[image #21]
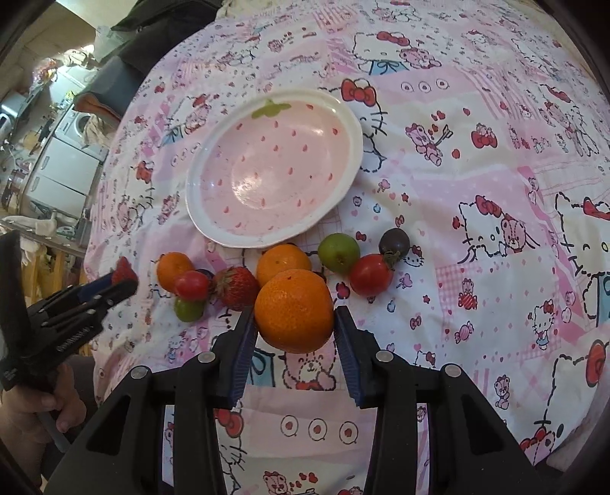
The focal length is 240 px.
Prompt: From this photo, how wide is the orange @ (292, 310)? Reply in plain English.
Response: The orange @ (292, 310) measures 0.037 meters across.

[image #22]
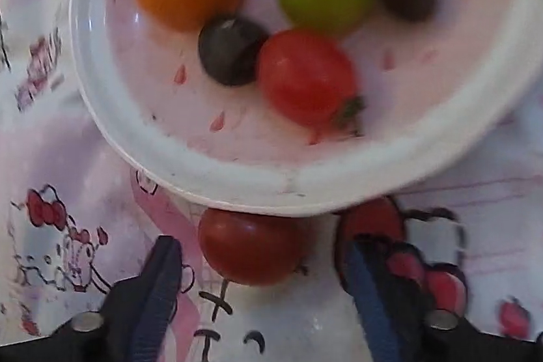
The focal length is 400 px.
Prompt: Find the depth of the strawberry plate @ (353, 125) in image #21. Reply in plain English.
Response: From the look of it, the strawberry plate @ (353, 125) in image #21 is 0.194 meters from the camera.

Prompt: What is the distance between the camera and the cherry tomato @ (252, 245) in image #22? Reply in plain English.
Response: The estimated depth of the cherry tomato @ (252, 245) in image #22 from the camera is 0.117 meters.

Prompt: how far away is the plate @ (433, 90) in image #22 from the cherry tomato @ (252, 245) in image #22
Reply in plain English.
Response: The cherry tomato @ (252, 245) in image #22 and the plate @ (433, 90) in image #22 sit about 0.071 meters from each other.

